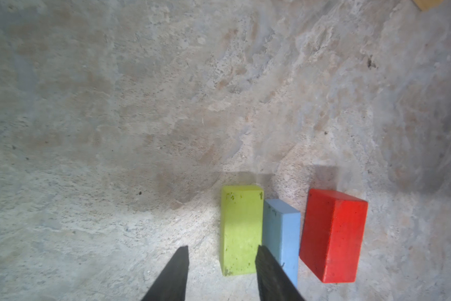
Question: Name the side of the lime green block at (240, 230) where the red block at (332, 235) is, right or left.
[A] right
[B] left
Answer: [A]

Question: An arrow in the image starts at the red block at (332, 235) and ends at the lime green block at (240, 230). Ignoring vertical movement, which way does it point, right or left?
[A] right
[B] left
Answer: [B]

